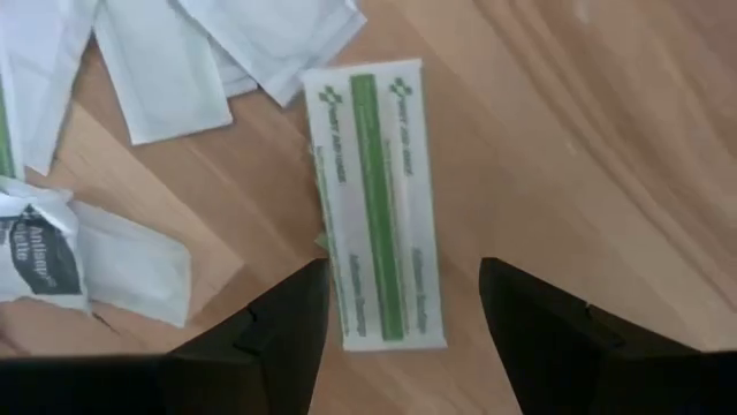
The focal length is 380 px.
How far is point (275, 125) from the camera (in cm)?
11.5
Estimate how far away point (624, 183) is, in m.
0.118
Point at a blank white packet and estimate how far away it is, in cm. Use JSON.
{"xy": [282, 36], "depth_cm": 10.8}
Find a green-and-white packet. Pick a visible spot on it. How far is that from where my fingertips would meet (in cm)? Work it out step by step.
Where the fingertips would meet: at (411, 273), depth ≈ 10.9 cm
Green-and-white packet: at (364, 98), depth ≈ 11.0 cm
Forward = object depth - fingertip depth = 11.0 - 10.9 = 0.1 cm
Right of the fingertips ≈ -1.4 cm
Down from the fingertips ≈ -5.1 cm
Distance = √(forward² + right² + down²) = √(0.1² + (-1.4)² + (-5.1)²) = 5.3 cm
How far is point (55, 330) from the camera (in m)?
0.140
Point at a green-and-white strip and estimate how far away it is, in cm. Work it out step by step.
Pixel: (380, 208)
Opposite edges: (362, 75), (396, 341)
Size in the image = √((396 - 362)² + (341 - 75)²) = 268 px
True size ≈ 8.7 cm
Depth = focal length × true size / size in the image = 380 × 8.7 / 268 = 12.3 cm
